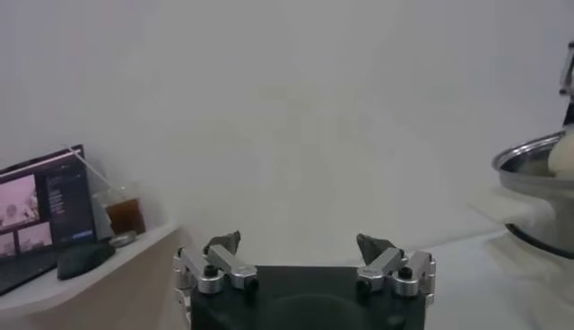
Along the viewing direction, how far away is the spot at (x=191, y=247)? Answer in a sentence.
The spot at (x=191, y=247) lies at roughly 744 millimeters from the camera.
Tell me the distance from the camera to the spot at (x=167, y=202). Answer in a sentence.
In camera coordinates, the spot at (x=167, y=202) has a depth of 738 millimeters.
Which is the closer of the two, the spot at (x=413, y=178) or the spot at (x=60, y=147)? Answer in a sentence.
Looking at the spot at (x=413, y=178) and the spot at (x=60, y=147), what sits nearer the lens is the spot at (x=413, y=178).
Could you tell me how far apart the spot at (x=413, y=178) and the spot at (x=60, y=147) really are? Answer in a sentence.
The distance separating the spot at (x=413, y=178) and the spot at (x=60, y=147) is roughly 880 millimeters.
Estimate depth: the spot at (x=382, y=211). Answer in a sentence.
The distance from the camera to the spot at (x=382, y=211) is 670 millimeters.
